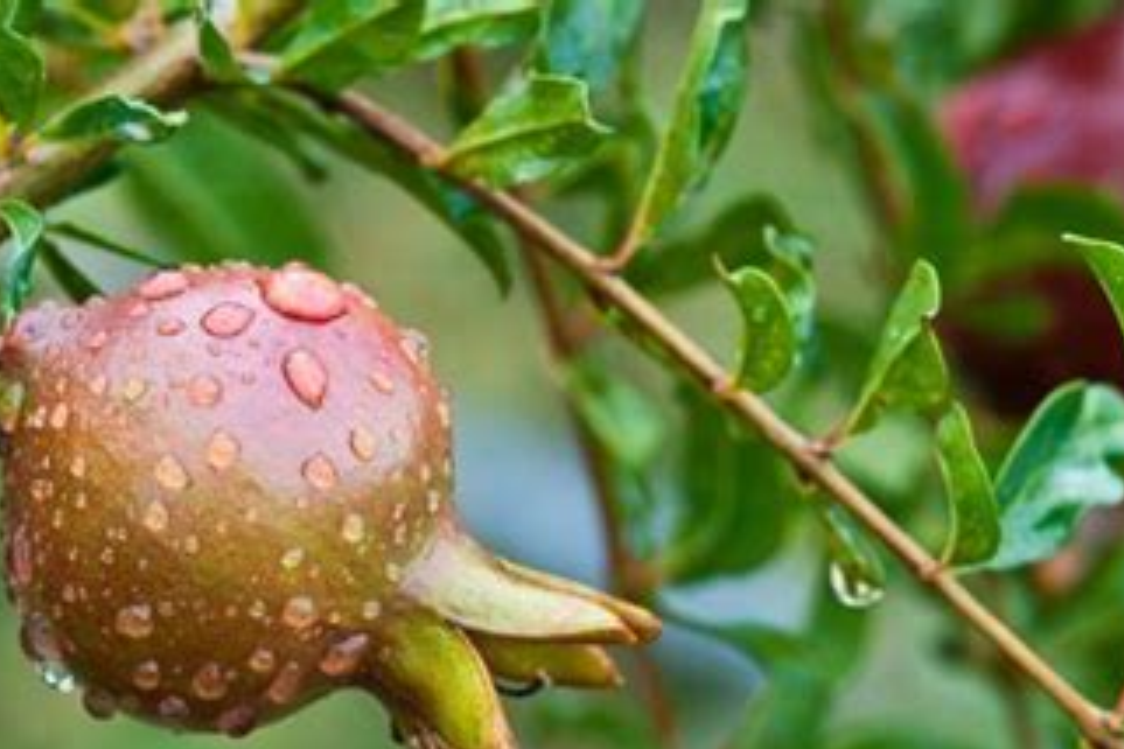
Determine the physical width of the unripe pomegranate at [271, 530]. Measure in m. 0.041 m
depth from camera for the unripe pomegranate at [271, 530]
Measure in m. 0.412 m
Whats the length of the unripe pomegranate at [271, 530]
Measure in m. 0.062 m
